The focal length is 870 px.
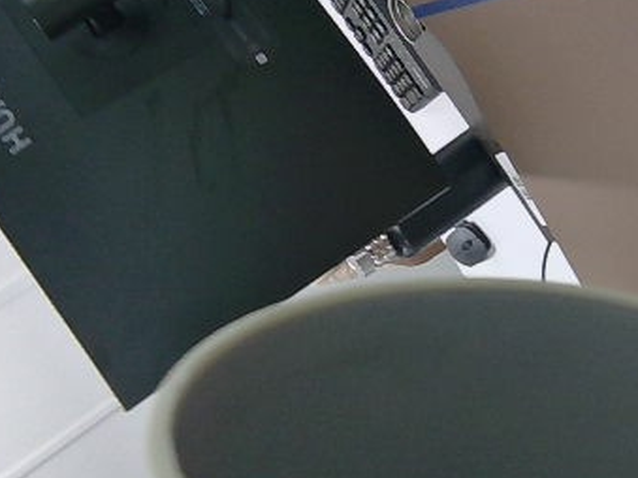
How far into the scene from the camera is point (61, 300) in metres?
0.676

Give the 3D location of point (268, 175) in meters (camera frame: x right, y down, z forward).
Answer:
(-0.041, -0.051, 0.708)

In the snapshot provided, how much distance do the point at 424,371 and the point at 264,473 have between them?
0.099 ft

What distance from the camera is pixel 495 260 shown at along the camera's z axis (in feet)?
4.020

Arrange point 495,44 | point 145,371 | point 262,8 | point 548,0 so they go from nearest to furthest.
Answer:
point 548,0 → point 495,44 → point 145,371 → point 262,8

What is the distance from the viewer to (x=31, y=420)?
2470mm

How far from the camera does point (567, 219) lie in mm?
646

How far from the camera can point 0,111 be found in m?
0.700

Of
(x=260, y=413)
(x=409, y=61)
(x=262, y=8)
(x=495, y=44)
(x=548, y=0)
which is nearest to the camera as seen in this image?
(x=260, y=413)

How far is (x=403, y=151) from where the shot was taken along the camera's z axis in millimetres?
728

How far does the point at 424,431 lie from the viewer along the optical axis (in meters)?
0.143

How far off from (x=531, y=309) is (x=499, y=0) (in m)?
0.425

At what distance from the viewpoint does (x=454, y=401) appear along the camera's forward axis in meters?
0.142

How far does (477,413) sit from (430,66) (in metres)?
0.683

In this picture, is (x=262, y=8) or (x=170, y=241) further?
(x=262, y=8)

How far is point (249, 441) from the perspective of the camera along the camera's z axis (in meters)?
0.130

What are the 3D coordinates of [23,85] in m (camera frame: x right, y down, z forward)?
(-0.231, -0.121, 0.706)

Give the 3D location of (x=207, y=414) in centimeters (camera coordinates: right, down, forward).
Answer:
(-1.5, 2.5, 12.4)

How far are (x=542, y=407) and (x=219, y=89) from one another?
24.00 inches

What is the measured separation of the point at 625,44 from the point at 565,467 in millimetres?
349

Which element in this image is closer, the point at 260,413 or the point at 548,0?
the point at 260,413

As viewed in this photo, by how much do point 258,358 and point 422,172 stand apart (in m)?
0.608

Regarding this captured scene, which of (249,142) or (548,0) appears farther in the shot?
(249,142)
